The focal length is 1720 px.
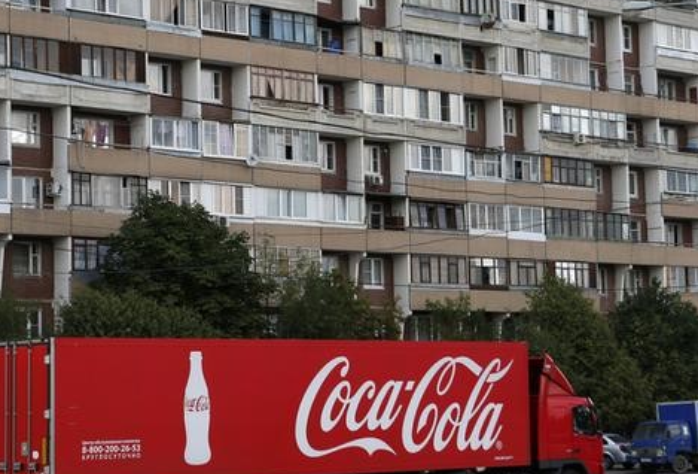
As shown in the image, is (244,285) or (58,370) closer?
(58,370)

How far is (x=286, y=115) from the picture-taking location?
254 feet

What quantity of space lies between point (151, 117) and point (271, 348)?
1531 inches

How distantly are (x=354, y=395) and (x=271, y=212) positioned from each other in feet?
133

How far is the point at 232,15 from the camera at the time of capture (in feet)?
250

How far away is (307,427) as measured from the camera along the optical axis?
35.7 m

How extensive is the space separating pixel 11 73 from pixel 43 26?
8.02 feet

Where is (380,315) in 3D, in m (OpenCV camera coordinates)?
(1.38, 3.44, 75.98)

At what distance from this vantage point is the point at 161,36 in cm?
7337

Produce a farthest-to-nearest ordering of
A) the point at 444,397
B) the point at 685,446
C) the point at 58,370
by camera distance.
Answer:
1. the point at 685,446
2. the point at 444,397
3. the point at 58,370

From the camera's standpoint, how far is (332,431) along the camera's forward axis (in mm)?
36157

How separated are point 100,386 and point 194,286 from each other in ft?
123

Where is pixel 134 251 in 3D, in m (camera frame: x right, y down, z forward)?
(-8.56, 0.56, 69.00)

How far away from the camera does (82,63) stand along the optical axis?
70.7m

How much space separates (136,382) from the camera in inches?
1303

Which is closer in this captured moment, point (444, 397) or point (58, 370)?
point (58, 370)

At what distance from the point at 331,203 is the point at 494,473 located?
40.3 m

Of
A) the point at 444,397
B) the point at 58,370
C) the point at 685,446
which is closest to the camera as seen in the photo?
the point at 58,370

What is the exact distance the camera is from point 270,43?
77.3 m

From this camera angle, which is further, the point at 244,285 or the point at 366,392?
the point at 244,285

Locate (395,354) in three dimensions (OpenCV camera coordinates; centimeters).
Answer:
(101, 255, 3779)

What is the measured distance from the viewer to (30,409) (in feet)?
106

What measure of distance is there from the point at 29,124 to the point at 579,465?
35.9 meters
